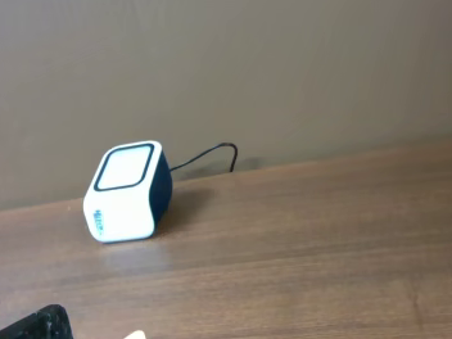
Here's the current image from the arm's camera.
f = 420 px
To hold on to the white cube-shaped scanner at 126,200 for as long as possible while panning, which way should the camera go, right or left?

left

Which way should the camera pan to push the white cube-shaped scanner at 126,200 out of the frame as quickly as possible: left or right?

right

